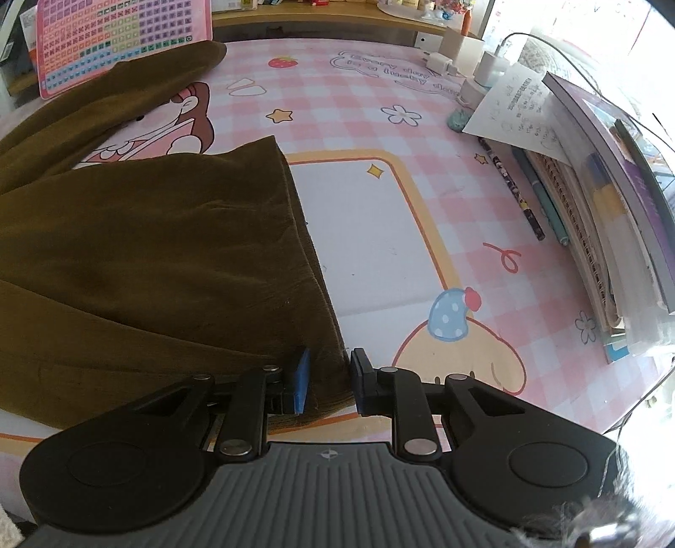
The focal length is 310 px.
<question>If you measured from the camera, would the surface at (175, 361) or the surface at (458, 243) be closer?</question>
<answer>The surface at (175, 361).</answer>
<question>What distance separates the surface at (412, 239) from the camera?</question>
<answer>21.5 cm.</answer>
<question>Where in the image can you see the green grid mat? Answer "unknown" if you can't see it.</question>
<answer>unknown</answer>
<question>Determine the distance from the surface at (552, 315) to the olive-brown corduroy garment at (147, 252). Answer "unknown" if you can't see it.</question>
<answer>28.7 cm.</answer>
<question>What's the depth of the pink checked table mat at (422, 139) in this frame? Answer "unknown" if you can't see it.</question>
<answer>27.4 cm.</answer>
